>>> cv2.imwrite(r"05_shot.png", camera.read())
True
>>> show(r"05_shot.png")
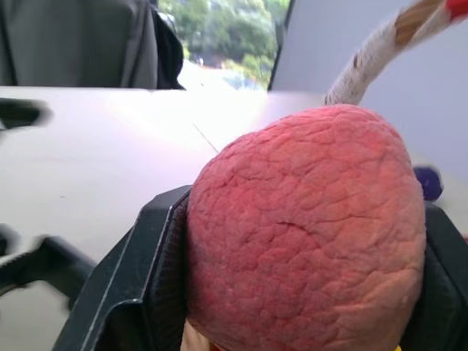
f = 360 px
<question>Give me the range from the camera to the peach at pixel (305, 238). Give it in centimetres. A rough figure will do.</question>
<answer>6 centimeters</answer>
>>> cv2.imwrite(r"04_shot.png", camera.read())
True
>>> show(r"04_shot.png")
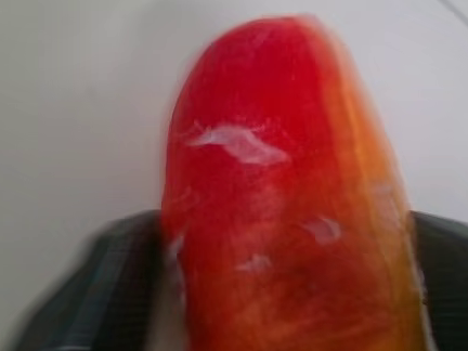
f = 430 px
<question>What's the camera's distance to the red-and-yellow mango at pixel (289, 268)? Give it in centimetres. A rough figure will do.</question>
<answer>7 centimeters</answer>
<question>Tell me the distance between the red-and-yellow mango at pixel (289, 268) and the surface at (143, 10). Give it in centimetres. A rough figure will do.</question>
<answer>9 centimeters</answer>
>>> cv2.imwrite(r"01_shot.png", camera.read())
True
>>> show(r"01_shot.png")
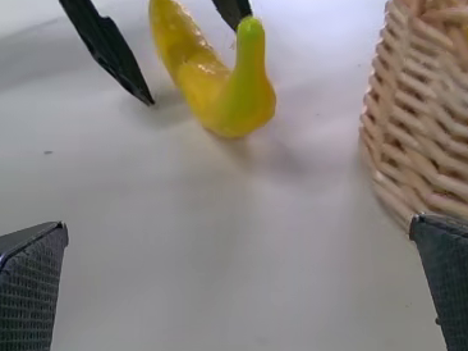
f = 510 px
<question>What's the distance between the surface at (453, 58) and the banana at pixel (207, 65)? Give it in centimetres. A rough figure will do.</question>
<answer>13 centimeters</answer>
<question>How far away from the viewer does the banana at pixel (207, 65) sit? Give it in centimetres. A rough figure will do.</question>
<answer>27 centimeters</answer>
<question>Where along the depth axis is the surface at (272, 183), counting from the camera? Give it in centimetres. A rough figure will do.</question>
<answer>25 centimeters</answer>
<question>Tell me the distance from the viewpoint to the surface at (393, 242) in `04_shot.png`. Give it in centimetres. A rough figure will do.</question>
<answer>7 centimeters</answer>
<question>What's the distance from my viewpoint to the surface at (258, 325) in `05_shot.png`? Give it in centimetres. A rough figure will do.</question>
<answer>7 centimeters</answer>
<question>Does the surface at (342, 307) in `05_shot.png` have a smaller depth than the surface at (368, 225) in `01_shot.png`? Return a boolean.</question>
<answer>true</answer>
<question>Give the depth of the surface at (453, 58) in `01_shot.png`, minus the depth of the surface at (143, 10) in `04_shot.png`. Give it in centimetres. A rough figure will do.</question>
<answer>5 centimeters</answer>
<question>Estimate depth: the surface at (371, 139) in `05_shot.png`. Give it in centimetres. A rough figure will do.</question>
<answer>7 centimeters</answer>
